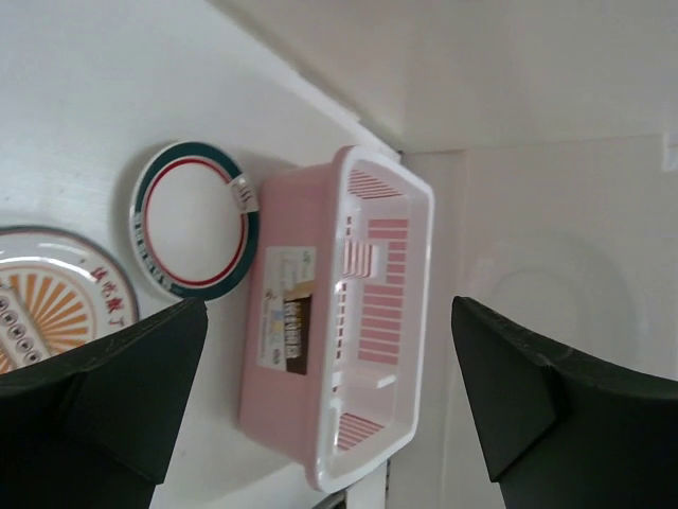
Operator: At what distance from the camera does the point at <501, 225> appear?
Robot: The depth is 89.8 centimeters.
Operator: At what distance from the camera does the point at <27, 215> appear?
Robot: The depth is 32.5 centimeters.
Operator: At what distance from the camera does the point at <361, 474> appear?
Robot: The depth is 53.0 centimeters.
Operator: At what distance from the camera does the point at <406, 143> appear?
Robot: The depth is 94.6 centimeters.
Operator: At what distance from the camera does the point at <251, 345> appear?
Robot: The depth is 52.7 centimeters.
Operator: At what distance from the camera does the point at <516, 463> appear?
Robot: The depth is 9.7 centimeters.
